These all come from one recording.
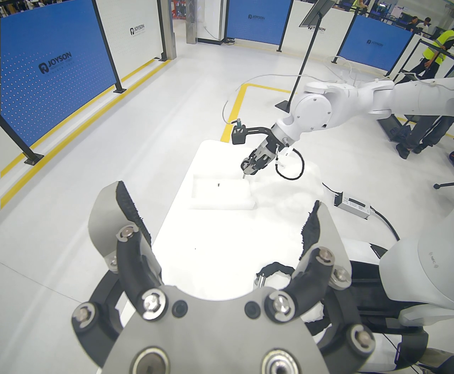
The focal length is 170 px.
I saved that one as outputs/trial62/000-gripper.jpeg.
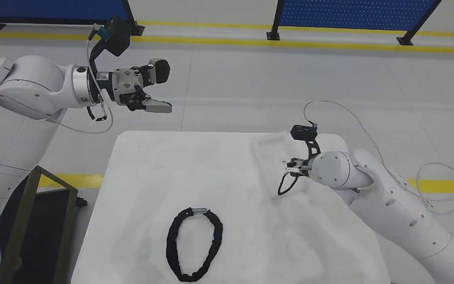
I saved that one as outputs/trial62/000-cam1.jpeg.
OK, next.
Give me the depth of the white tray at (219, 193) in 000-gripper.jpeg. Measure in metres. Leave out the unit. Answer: 0.674
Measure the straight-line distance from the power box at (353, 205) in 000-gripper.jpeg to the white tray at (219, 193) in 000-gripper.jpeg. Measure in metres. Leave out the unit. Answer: 1.349
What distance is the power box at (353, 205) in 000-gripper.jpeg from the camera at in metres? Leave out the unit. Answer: 1.391
